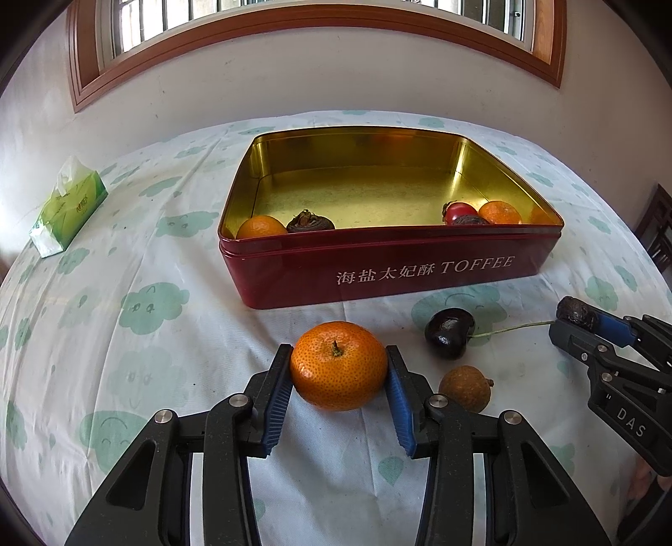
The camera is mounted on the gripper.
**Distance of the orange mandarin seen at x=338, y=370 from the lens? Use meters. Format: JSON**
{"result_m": 0.094}

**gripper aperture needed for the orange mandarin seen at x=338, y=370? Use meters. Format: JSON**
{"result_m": 0.040}

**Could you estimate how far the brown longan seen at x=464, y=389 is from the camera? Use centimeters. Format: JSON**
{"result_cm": 9.6}

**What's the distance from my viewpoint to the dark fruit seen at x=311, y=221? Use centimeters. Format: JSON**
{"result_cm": 16.5}

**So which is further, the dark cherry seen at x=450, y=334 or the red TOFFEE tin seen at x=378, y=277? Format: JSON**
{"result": "red TOFFEE tin"}

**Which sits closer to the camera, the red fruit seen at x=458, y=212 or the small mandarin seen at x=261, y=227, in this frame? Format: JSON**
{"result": "small mandarin"}

